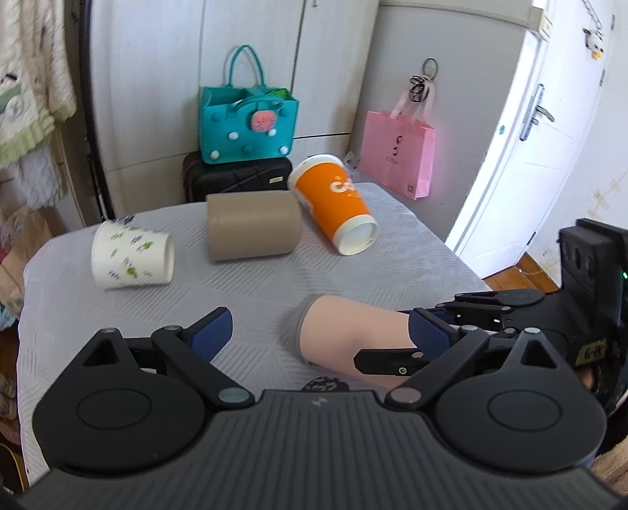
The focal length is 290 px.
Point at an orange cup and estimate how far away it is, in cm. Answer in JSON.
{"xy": [321, 183], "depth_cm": 38.2}
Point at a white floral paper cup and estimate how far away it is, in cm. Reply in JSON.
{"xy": [127, 255], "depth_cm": 24.0}
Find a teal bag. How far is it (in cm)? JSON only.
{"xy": [243, 124], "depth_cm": 76.5}
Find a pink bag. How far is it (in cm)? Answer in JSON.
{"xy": [397, 144], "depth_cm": 97.5}
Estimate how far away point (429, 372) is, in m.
0.068
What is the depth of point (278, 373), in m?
0.239
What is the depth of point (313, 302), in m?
0.237
